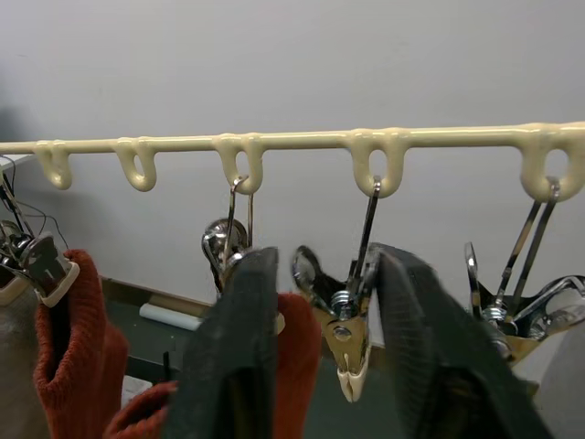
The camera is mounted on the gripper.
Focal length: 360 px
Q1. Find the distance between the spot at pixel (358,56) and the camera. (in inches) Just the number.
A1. 27.8

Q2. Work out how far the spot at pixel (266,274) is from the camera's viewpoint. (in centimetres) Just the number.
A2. 8.1

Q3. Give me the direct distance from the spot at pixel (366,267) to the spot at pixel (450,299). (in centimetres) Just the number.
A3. 3.1

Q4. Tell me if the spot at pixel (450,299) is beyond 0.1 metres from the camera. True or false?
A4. False.

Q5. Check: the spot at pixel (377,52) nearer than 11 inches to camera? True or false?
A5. False.

